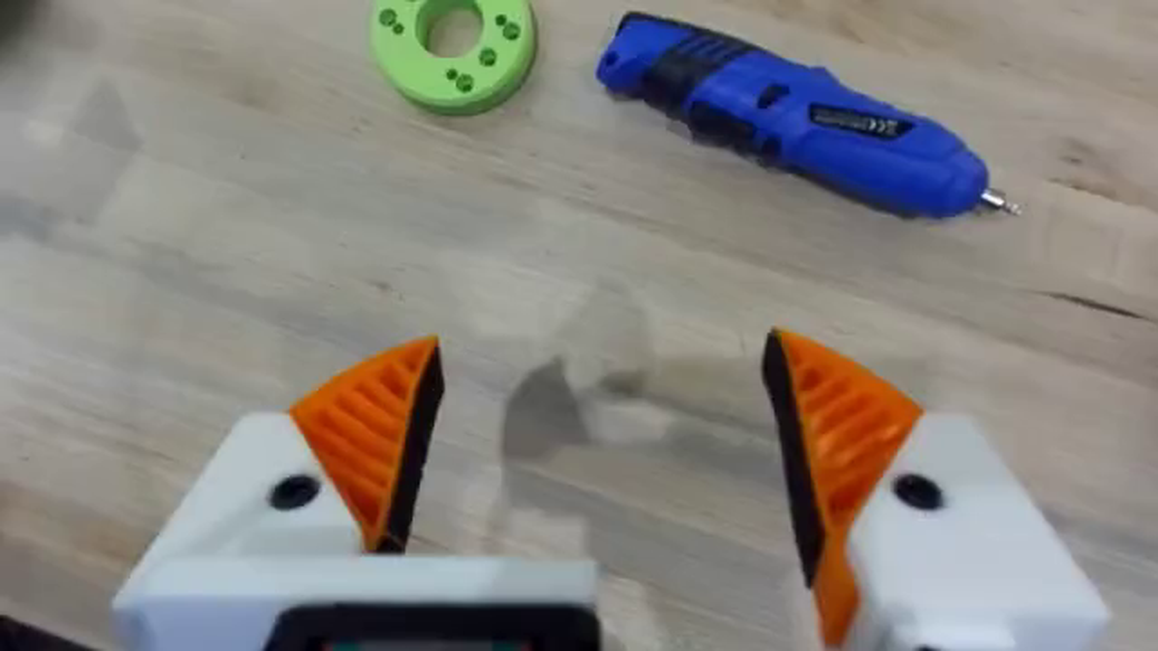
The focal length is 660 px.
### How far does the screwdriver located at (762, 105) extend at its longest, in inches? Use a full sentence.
End to end, the screwdriver located at (762, 105) spans about 9 inches.

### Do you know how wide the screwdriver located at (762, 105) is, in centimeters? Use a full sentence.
The span of the screwdriver located at (762, 105) from edge to edge is 5 centimeters.

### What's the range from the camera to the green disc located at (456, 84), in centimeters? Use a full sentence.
Seen from the camera, the green disc located at (456, 84) lies at a depth of 36 centimeters.

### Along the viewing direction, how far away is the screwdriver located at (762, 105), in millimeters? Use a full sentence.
Seen from the camera, the screwdriver located at (762, 105) lies at a depth of 330 millimeters.

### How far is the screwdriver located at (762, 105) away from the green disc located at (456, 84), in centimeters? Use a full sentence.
Between the screwdriver located at (762, 105) and the green disc located at (456, 84), the distance is 16 centimeters.

